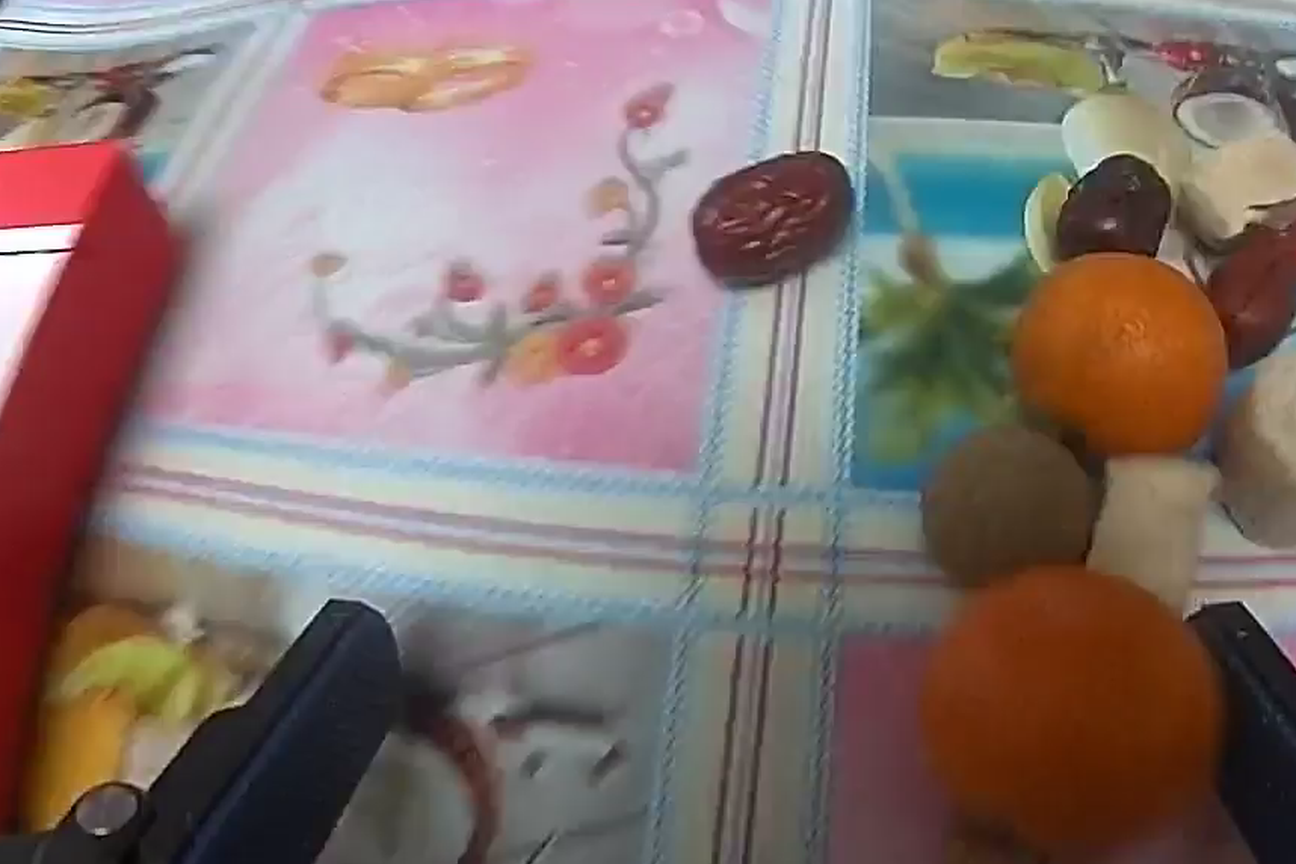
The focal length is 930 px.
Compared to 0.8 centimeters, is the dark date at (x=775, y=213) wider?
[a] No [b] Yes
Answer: b
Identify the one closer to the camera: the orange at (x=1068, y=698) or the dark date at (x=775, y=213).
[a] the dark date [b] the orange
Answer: b
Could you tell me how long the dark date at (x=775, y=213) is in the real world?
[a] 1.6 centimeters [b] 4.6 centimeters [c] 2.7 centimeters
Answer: c
